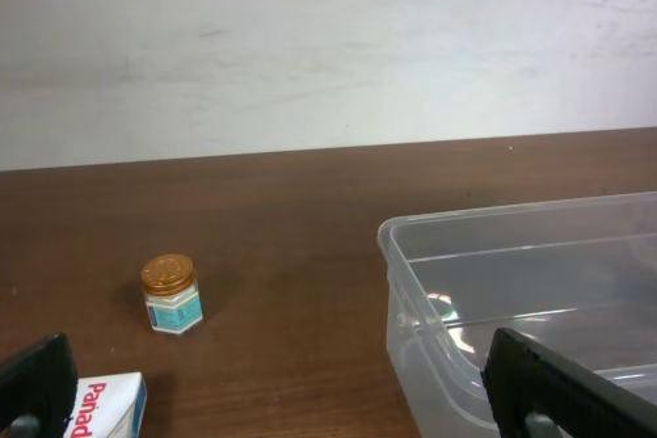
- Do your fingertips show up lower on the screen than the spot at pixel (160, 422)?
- no
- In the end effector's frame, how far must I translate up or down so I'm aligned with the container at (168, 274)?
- 4 inches down
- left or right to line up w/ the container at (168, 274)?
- left
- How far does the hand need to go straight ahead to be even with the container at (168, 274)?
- 7 inches
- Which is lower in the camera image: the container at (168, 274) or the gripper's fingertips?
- the gripper's fingertips
